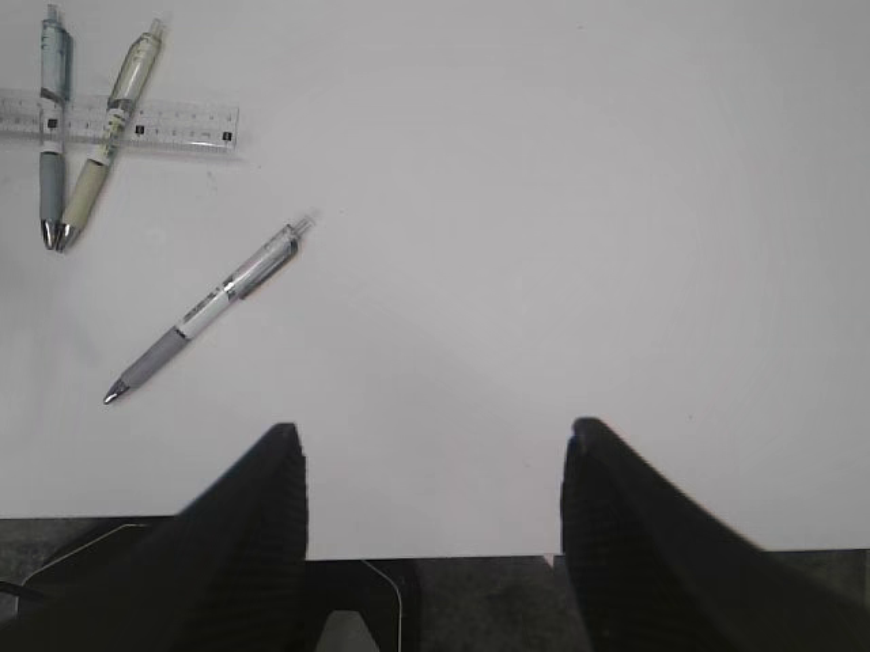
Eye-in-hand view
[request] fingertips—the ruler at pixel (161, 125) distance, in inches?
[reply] 13.2in
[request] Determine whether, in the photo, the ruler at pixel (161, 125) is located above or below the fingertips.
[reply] above
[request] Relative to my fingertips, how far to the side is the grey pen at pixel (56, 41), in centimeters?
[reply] 21.2cm left
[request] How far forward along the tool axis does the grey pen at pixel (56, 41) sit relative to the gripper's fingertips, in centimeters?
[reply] 32.6cm
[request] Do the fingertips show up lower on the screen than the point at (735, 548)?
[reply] no
